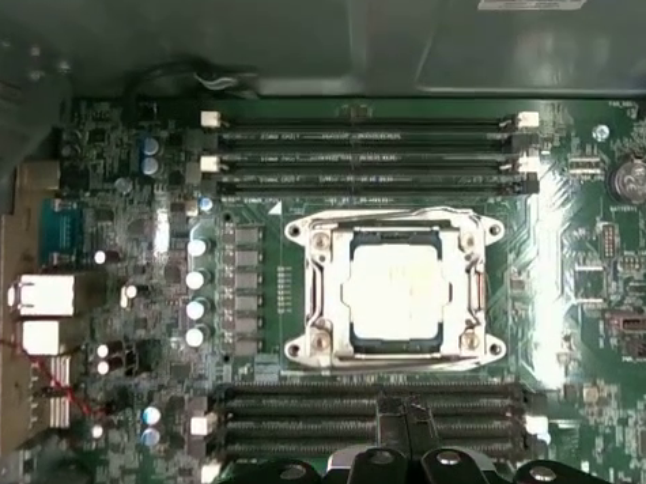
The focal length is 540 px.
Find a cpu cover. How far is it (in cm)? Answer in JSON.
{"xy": [393, 229], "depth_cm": 25.0}
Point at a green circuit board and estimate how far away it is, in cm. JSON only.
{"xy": [612, 267], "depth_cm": 25.6}
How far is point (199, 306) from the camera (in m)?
0.246
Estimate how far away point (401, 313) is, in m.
0.246
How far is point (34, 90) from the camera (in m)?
0.196
